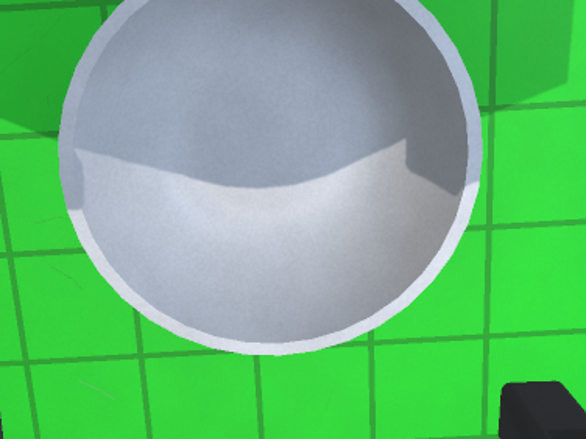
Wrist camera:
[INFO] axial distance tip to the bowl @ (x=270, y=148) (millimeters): 86
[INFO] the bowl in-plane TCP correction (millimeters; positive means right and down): (6, -17)
